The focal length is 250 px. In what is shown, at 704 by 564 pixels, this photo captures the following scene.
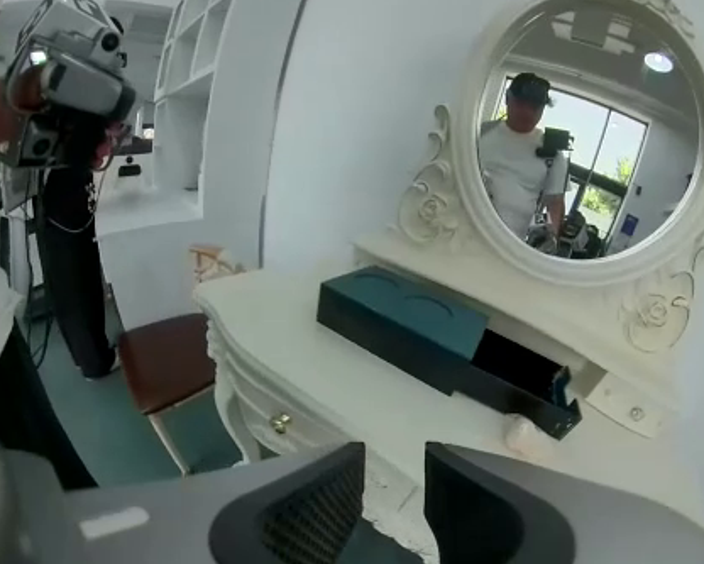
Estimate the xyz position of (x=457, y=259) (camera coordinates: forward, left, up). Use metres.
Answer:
(0.557, -0.239, 0.056)

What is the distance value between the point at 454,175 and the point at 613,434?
0.616 m

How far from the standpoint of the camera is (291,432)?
360 millimetres

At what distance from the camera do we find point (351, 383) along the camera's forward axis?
0.327 m

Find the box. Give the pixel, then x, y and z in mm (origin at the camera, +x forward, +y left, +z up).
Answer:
(440, 339), at (320, -118, -76)

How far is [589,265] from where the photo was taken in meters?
0.380

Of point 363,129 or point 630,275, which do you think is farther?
point 363,129

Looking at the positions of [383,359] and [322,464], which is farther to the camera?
[383,359]

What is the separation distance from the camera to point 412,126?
60.5 centimetres

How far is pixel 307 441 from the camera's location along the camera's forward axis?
340 millimetres

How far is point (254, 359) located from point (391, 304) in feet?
0.713

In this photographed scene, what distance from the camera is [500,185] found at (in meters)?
0.488

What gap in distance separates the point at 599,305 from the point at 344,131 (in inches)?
32.40

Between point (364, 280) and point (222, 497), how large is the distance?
1.346 ft

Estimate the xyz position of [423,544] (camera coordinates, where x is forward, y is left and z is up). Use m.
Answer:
(0.251, -0.092, -0.390)

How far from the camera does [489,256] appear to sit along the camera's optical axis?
514mm

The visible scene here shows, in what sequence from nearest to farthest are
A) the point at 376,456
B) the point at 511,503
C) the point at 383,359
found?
the point at 511,503 < the point at 376,456 < the point at 383,359

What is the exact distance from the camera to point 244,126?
928 mm
